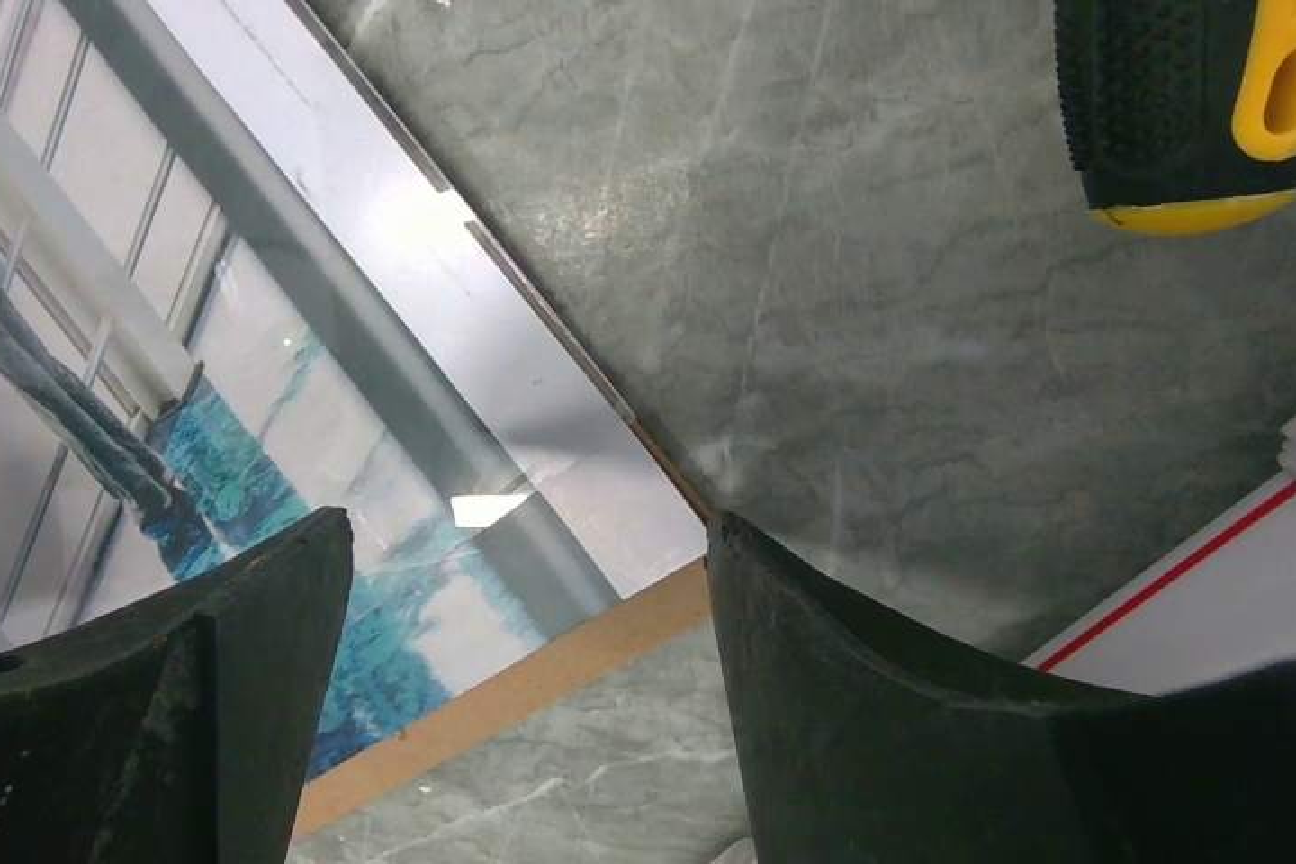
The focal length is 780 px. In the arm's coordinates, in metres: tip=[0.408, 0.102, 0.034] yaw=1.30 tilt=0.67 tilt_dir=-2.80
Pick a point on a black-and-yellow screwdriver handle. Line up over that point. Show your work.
Black-and-yellow screwdriver handle: at (1179, 71)
Spot straight below the gripper: (567, 488)
Gap right in the picture ≈ 0.086 m
Gap up in the picture ≈ 0.076 m
Picture right, in the arm's axes = (cos(yaw), sin(yaw)) = (cos(1.30), sin(1.30)) = (0.267, 0.964)
Picture up, in the arm's axes = (-sin(yaw), cos(yaw)) = (-0.964, 0.267)
Move = gap right · picture right + gap up · picture up = 0.086 · (0.267, 0.964) + 0.076 · (-0.964, 0.267) = (-0.050, 0.103) m
New position = tip + move = (0.408, 0.102) + (-0.050, 0.103) = (0.358, 0.205) m
Distance to move = √((-0.050)² + 0.103²) = 0.114 m
Lined up before moving (within 0.02 m)? 0.114 ≥ 0.02, so no
